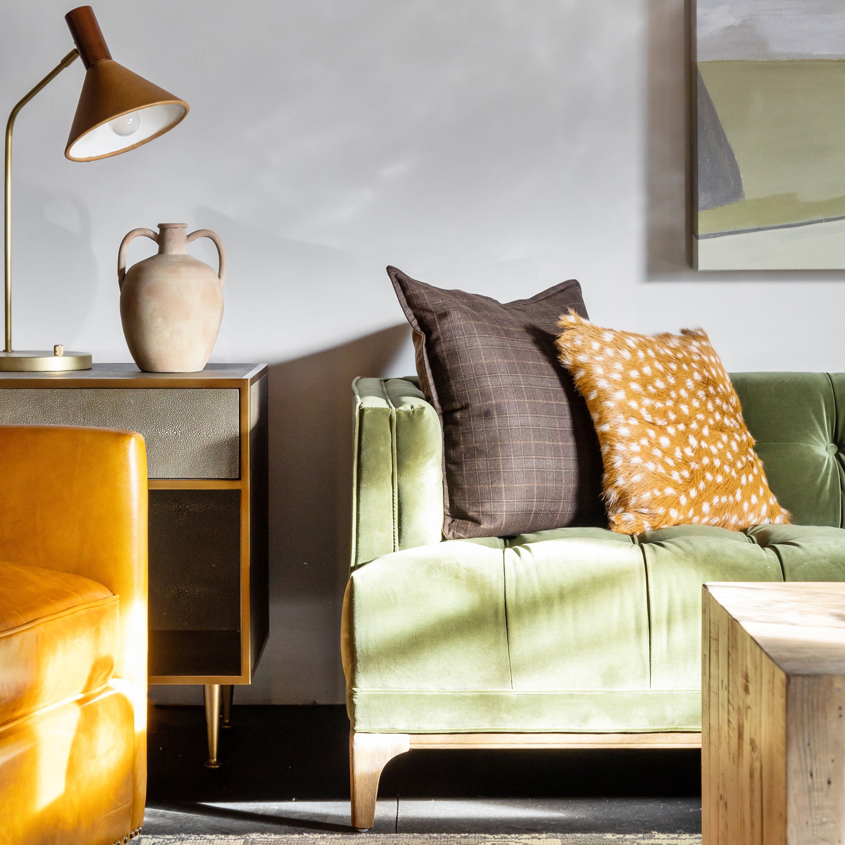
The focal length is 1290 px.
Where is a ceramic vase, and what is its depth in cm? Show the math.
Pixel: (171, 301)
Endpoints: (170, 372), (171, 223)
Size in pixels = sqrt((171 - 170)^2 + (372 - 223)^2) = 149 px
Real size: about 26.1 cm
Distance from the camera = focal length * real size / size in pixels = 1290 * 26.1 / 149 = 226.0 cm
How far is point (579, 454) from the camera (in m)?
2.194
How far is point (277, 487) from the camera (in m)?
2.623
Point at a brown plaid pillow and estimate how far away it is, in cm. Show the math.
Pixel: (504, 409)
Endpoints: (463, 292), (544, 528)
Size in pixels = sqrt((544 - 463)^2 + (528 - 292)^2) = 250 px
Real size: about 42.2 cm
Distance from the camera = focal length * real size / size in pixels = 1290 * 42.2 / 250 = 217.8 cm
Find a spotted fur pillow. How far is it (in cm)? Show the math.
Pixel: (667, 430)
Endpoints: (570, 312), (739, 528)
Size in pixels = sqrt((739 - 570)^2 + (528 - 312)^2) = 274 px
Real size: about 46.9 cm
Distance from the camera = focal length * real size / size in pixels = 1290 * 46.9 / 274 = 220.8 cm
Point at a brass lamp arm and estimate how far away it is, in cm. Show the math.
Pixel: (8, 189)
Endpoints: (6, 349), (74, 47)
Size in pixels = sqrt((74 - 6)^2 + (349 - 47)^2) = 310 px
Real size: about 55.1 cm
Distance from the camera = focal length * real size / size in pixels = 1290 * 55.1 / 310 = 229.3 cm
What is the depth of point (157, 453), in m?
2.185
